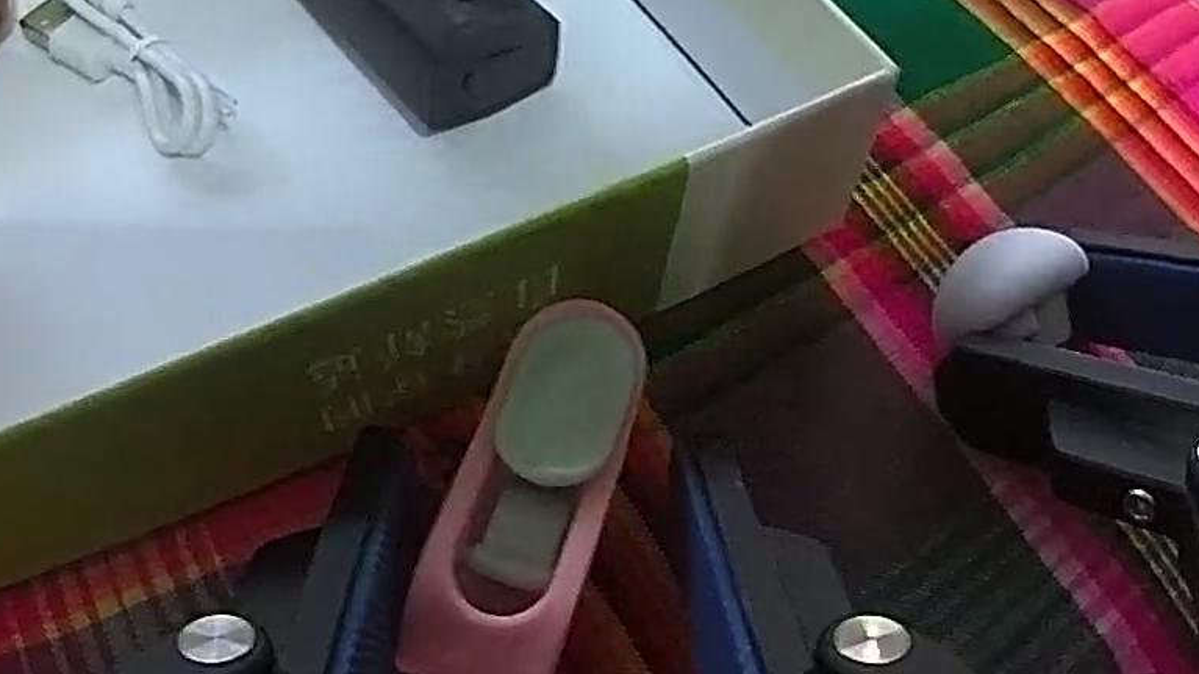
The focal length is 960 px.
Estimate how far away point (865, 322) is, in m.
0.143
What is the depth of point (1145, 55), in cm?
18.6
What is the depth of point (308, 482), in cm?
12.5
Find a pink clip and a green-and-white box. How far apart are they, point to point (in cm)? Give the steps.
Pink clip: at (493, 640), depth ≈ 9.6 cm
Green-and-white box: at (128, 337), depth ≈ 13.8 cm
Gap across the image ≈ 6.4 cm
Depth gap = 13.8 - 9.6 = 4.2 cm
Distance = √(gap across the image² + depth gap²) = √(6.4² + 4.2²) = 7.7 cm
